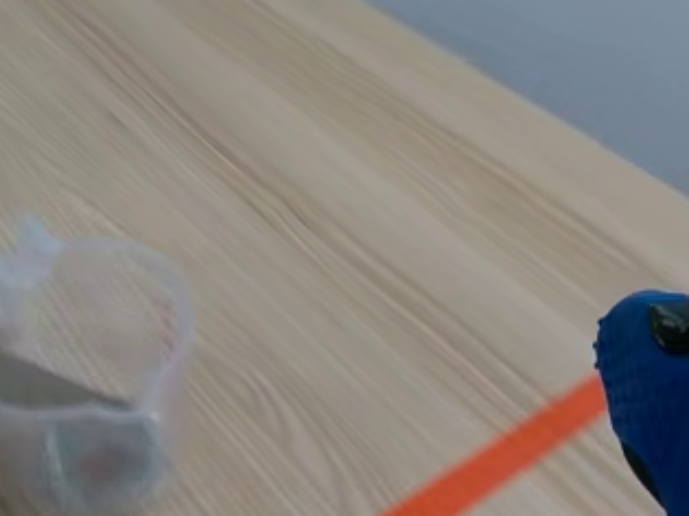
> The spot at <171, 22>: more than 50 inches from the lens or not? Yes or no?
no
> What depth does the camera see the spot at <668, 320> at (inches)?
3.9 inches
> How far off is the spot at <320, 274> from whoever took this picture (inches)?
18.5 inches
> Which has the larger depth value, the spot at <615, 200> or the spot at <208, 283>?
the spot at <615, 200>
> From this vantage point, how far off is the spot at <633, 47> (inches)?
38.8 inches
